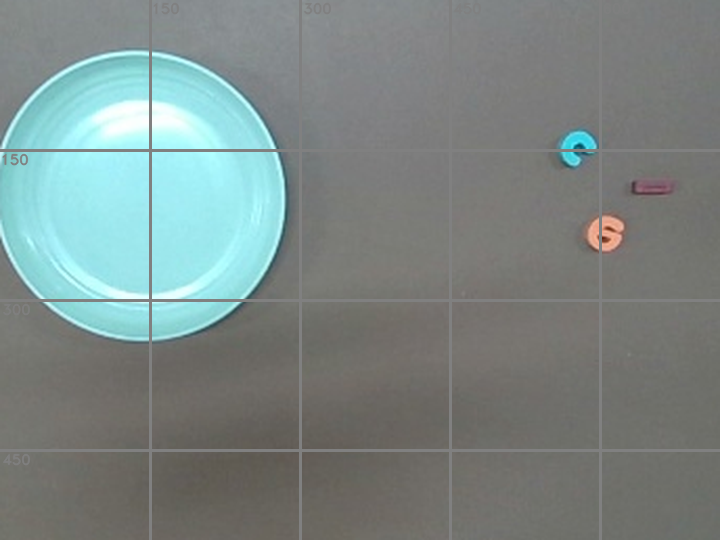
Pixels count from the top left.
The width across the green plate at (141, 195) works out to 199mm.
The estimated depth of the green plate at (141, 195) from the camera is 567mm.
